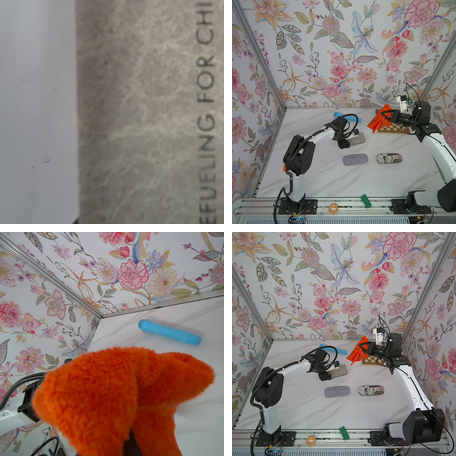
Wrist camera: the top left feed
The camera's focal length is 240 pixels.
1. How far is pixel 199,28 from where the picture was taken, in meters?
The estimated depth of pixel 199,28 from the camera is 0.055 meters.
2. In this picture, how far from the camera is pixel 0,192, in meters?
From the lens, pixel 0,192 is about 0.200 meters away.
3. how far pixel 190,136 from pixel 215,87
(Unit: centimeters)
Taking depth into account, pixel 190,136 and pixel 215,87 are 1.4 centimeters apart.
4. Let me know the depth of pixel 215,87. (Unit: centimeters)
Pixel 215,87 has a depth from the camera of 5.7 centimeters.
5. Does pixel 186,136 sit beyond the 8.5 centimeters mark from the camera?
No
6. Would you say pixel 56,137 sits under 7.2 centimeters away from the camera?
No
